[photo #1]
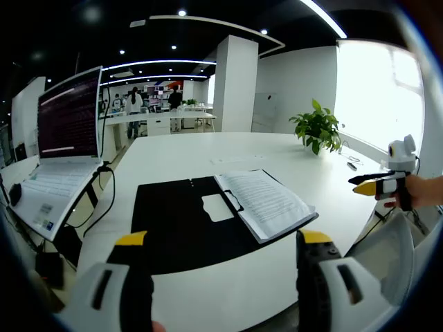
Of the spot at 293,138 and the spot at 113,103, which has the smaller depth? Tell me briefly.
The closer one is the spot at 293,138.
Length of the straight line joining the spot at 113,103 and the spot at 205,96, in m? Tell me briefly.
About 4.2 m, straight-line.
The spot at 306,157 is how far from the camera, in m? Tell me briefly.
0.8 m or so.
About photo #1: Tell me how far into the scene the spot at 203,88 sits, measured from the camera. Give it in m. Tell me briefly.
Estimated at 6.4 m.
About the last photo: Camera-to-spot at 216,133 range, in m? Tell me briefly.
The spot at 216,133 sits about 1.2 m away.
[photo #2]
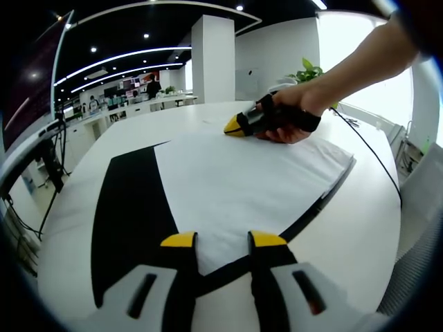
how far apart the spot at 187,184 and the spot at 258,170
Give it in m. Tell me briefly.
Close to 0.1 m.
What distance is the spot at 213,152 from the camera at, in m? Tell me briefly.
0.3 m.
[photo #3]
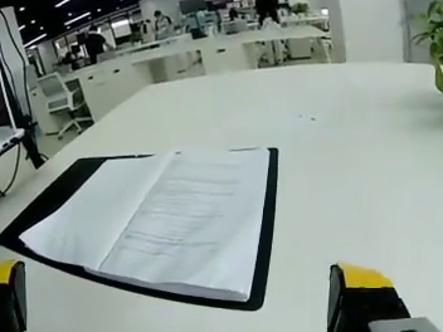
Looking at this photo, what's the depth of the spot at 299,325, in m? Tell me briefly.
I'd say 0.2 m.
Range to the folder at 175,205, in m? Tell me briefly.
0.4 m.
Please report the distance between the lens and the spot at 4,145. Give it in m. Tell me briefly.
It's roughly 0.5 m from the lens.
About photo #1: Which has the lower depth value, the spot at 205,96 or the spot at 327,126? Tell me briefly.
I'd say the spot at 327,126.
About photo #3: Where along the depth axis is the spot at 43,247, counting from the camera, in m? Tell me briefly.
0.3 m from the camera.
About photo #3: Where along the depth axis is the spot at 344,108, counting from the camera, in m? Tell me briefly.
Its depth is about 0.6 m.
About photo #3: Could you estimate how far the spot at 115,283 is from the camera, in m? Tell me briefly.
Depth: 0.3 m.
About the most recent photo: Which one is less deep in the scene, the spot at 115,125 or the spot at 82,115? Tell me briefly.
The spot at 115,125.
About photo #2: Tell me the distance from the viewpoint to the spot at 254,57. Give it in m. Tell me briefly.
2.7 m, roughly.
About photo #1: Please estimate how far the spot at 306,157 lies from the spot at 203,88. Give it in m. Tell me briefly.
About 6.9 m, straight-line.
